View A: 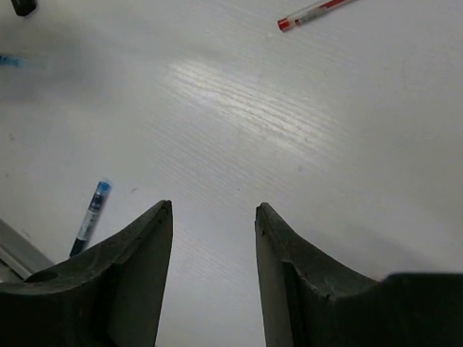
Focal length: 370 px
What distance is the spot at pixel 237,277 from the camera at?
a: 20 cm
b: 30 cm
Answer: b: 30 cm
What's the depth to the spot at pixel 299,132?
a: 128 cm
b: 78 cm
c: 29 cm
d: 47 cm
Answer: c: 29 cm
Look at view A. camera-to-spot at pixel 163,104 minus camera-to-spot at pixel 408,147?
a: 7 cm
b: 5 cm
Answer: a: 7 cm
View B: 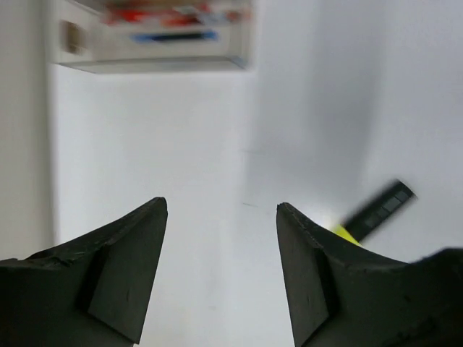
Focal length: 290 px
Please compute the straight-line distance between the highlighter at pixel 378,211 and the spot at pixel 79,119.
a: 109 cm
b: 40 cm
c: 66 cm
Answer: b: 40 cm
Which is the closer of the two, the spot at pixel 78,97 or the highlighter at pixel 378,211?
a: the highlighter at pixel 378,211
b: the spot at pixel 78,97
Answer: a: the highlighter at pixel 378,211
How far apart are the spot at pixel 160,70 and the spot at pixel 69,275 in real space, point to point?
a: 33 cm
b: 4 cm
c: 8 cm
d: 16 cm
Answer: a: 33 cm
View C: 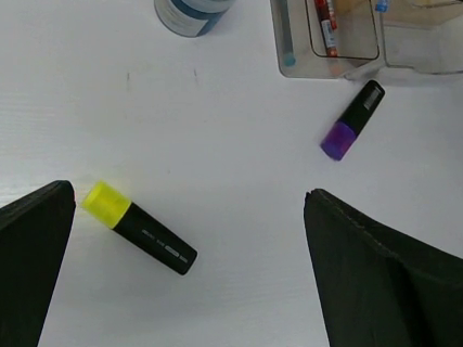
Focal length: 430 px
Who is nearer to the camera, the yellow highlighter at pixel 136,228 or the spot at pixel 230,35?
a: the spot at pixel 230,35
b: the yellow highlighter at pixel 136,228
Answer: b: the yellow highlighter at pixel 136,228
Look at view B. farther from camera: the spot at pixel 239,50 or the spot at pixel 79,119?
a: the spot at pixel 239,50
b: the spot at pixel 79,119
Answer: b: the spot at pixel 79,119
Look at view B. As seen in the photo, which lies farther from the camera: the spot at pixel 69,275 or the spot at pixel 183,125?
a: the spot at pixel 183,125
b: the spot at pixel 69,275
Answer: a: the spot at pixel 183,125
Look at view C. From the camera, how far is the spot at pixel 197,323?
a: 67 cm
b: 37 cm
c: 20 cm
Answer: b: 37 cm
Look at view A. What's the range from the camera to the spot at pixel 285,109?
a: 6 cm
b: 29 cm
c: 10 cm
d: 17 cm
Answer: b: 29 cm
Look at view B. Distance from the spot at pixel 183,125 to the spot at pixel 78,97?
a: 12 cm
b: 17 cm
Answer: b: 17 cm
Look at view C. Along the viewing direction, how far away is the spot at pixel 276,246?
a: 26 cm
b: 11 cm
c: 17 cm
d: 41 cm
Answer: d: 41 cm
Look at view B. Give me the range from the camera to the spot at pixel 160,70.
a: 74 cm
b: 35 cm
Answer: b: 35 cm
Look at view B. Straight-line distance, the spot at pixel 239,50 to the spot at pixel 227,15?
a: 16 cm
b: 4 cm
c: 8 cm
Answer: b: 4 cm
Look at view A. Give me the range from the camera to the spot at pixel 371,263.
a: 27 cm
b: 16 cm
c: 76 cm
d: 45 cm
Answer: a: 27 cm
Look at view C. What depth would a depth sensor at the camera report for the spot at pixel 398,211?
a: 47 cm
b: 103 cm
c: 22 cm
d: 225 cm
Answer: a: 47 cm
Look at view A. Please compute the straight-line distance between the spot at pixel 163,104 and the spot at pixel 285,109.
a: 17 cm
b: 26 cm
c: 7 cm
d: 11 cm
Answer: d: 11 cm
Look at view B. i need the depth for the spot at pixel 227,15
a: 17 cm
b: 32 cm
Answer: b: 32 cm
